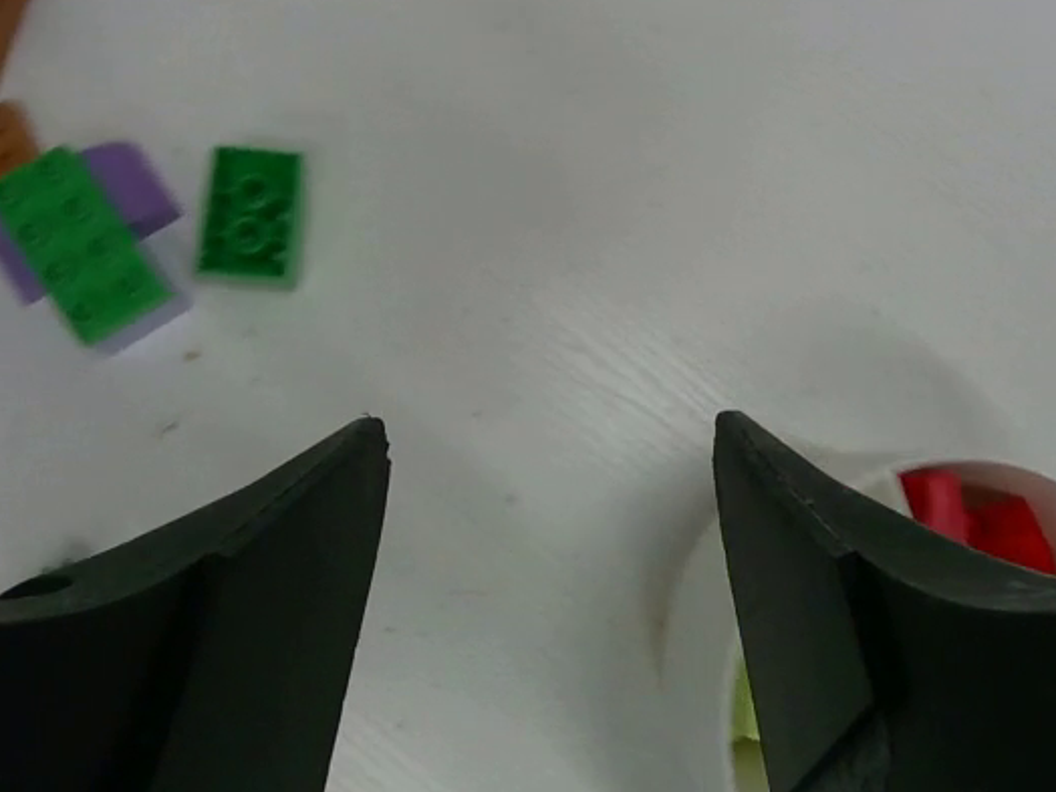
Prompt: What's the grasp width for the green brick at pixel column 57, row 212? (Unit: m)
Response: 0.032 meters

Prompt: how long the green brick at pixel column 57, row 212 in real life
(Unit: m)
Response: 0.065 meters

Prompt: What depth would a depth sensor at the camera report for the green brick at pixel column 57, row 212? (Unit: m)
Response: 0.265 meters

